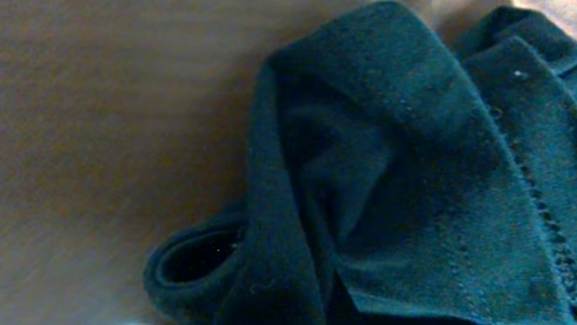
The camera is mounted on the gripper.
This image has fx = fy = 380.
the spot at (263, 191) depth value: 7.9 centimetres
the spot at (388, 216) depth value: 8.4 centimetres
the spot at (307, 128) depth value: 8.7 centimetres
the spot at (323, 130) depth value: 8.6 centimetres
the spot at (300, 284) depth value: 7.1 centimetres
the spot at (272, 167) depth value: 8.1 centimetres
